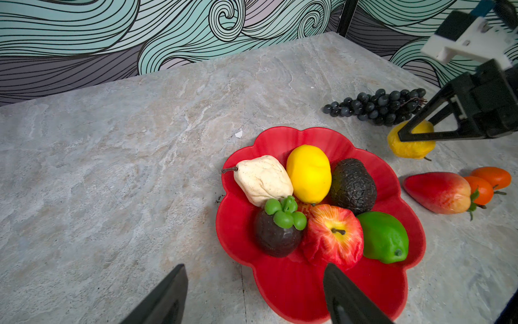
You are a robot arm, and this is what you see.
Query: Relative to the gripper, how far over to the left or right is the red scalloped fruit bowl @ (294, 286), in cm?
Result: 4.5 centimeters to the right
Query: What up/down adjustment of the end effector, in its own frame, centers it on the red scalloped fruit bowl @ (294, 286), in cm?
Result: 11.2 centimeters down
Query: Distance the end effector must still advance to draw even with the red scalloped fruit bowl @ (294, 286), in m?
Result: 0.062 meters
